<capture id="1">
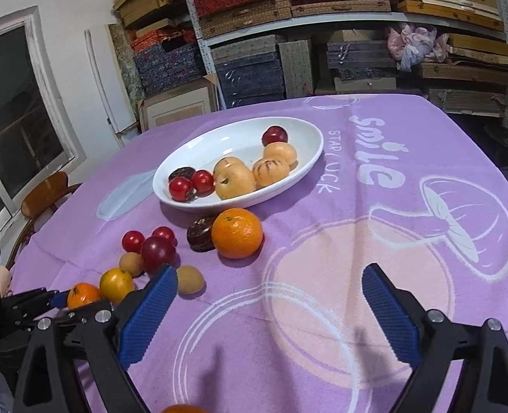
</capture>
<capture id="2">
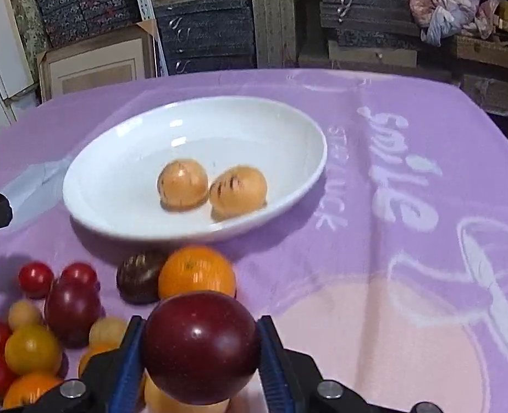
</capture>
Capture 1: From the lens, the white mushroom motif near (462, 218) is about 0.18 m away.
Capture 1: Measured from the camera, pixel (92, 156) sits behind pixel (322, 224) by 1.01 m.
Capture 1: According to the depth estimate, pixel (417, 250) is 0.17 m from the camera.
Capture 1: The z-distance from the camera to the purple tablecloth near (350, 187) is 0.26 m.
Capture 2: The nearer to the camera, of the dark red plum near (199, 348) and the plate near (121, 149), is the dark red plum.
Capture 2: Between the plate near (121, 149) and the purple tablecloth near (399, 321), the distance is 0.33 m.
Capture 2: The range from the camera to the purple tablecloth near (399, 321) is 0.19 m.
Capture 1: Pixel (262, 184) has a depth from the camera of 0.27 m.
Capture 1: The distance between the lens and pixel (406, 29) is 0.78 m.
